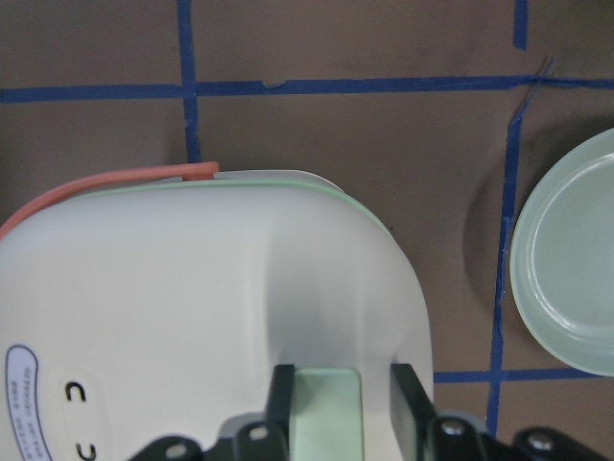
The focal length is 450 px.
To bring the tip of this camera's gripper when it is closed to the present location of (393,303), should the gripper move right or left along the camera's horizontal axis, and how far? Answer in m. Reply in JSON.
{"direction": "right", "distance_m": 0.021}

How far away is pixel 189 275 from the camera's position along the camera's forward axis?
0.171 m

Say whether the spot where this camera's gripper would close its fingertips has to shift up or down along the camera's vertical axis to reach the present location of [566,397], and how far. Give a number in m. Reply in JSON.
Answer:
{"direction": "down", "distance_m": 0.081}

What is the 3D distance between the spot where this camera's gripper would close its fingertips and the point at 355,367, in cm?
1.4

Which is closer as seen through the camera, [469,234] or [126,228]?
[126,228]

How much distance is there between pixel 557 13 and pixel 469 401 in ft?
0.993

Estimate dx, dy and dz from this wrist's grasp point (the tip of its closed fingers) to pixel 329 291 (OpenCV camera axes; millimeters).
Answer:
(-4, -34, 10)

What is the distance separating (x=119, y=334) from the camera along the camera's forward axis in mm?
176

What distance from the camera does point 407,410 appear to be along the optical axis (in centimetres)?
13.2

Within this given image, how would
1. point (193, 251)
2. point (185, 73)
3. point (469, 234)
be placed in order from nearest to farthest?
point (193, 251), point (185, 73), point (469, 234)

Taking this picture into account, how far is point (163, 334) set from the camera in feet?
0.575

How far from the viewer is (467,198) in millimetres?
337

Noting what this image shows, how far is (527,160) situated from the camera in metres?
0.332

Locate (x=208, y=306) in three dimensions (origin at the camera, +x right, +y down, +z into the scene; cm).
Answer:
(-3.9, 2.9, 17.2)

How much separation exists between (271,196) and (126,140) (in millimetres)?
197

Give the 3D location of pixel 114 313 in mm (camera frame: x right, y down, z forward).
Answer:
(-76, 32, 175)

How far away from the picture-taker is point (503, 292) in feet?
1.154

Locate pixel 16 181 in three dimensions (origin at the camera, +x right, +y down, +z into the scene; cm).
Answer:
(-22.2, -3.8, 33.7)

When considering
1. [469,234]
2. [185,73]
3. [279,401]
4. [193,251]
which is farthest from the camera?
[469,234]

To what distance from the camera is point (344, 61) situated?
12.46 inches

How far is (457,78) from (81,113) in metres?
0.273

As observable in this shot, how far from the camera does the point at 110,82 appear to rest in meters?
0.319

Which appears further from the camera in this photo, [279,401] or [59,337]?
[59,337]

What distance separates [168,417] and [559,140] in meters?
0.318

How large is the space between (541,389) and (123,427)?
0.330 meters

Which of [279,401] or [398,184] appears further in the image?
[398,184]

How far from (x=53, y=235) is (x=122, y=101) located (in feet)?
0.589
